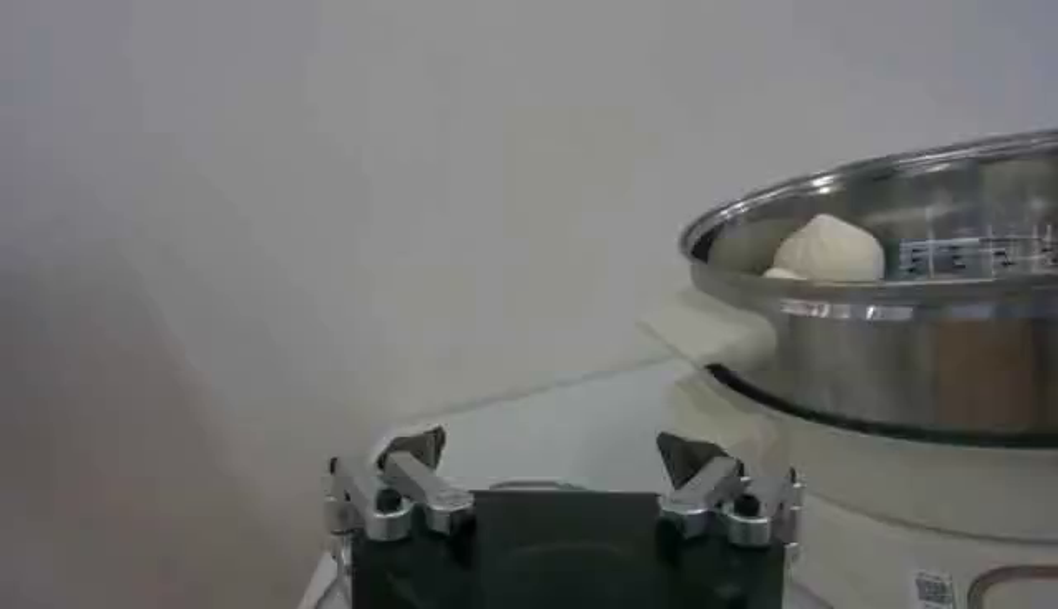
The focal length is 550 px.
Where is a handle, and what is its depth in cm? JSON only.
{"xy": [714, 333], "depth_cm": 27.9}
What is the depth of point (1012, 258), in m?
0.374
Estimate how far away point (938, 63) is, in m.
0.569
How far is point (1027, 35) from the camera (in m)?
0.560
